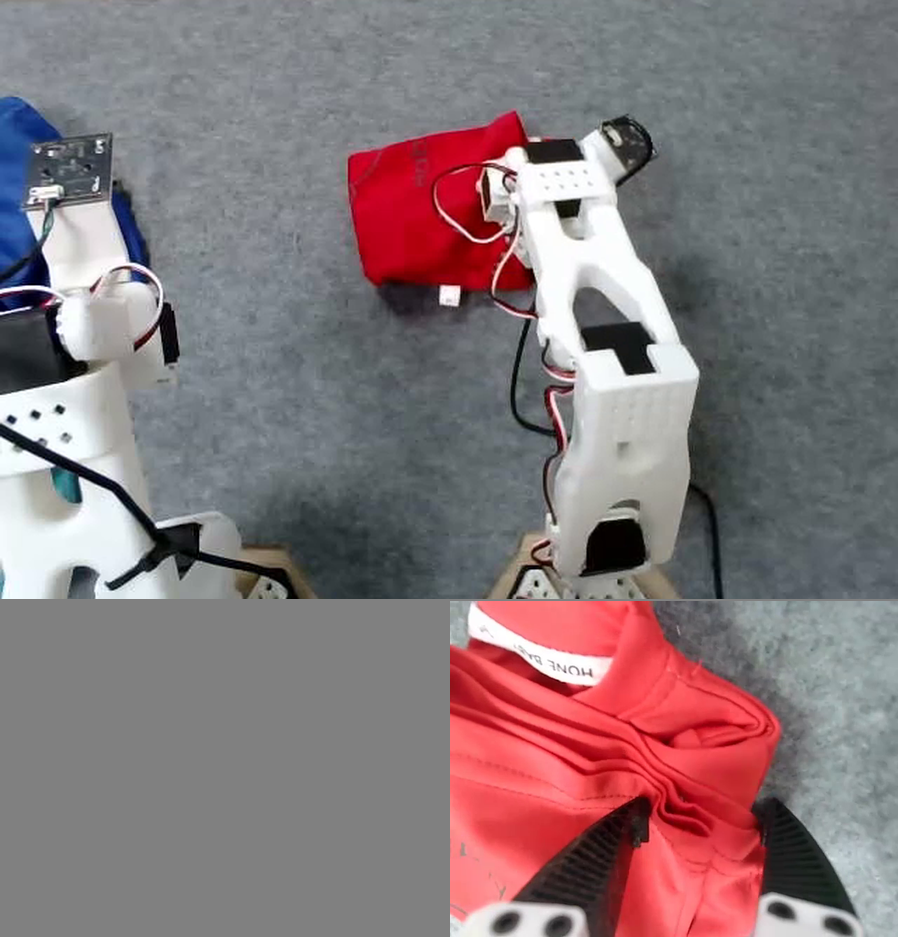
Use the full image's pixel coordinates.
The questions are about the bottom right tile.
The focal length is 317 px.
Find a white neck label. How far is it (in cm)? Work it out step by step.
Location: (537, 650)
Edges: (467, 620), (603, 676)
Size in the image = √((603 − 467)² + (676 − 620)²) = 147 px
Actual size ≈ 4.9 cm
Distance = focal length × actual size ÷ size in the image = 317 × 4.9 ÷ 147 = 10.6 cm
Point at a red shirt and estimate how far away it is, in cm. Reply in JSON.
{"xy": [577, 762], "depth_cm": 12.1}
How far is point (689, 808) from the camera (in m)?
0.115
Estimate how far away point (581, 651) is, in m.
0.096
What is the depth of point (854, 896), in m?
0.123
